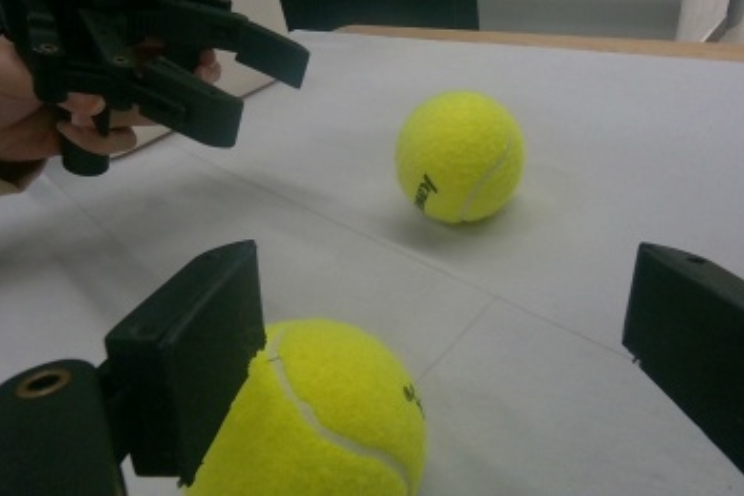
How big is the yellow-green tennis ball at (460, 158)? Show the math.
Physical span ≈ 6.4 cm
Endpoints: (460, 91), (460, 221)
Apparent span = 221 − 91 = 130 px
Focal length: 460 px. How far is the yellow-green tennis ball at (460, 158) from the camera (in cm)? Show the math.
Depth = focal length × physical span ÷ apparent span = 460 × 6.4 ÷ 130 = 22.6 cm
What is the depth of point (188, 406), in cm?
6.6
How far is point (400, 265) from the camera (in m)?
0.234
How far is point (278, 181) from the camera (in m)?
0.326
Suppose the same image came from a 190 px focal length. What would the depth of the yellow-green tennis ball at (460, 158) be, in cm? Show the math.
Depth = focal length × physical span ÷ apparent span = 190 × 6.4 ÷ 130 = 9.4 cm
